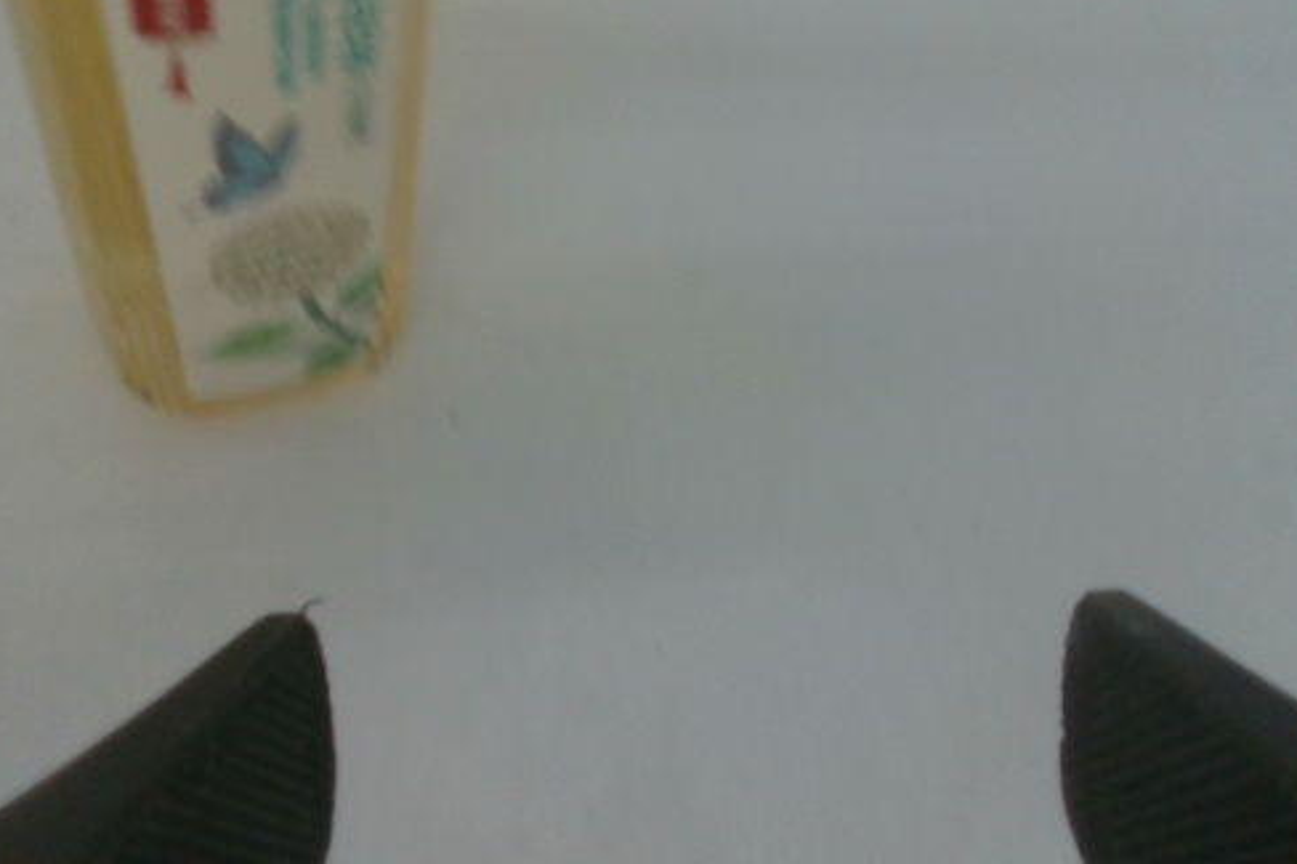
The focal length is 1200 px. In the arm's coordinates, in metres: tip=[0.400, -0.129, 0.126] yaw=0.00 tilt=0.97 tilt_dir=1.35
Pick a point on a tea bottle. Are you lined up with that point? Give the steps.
Tea bottle: pixel (227, 147)
Where the gripper would land, going straight down: below the image
Gap right in the image ≈ -0.060 m
Gap up in the image ≈ 0.096 m
Image right, in the arm's axes = (cos(yaw), sin(yaw)) = (cos(0.00), sin(0.00)) = (1.000, 0.000)
Image up, in the arm's axes = (-sin(yaw), cos(yaw)) = (0.000, 1.000)
Move = gap right × image right + gap up × image up = -0.060 × (1.000, 0.000) + 0.096 × (0.000, 1.000) = (-0.060, 0.096) m
New position = tip + move = (0.400, -0.129) + (-0.060, 0.096) = (0.340, -0.033) m
Distance to move = √((-0.060)² + 0.096²) = 0.113 m
Lined up (within 0.02 m)? 0.113 ≥ 0.02, so no
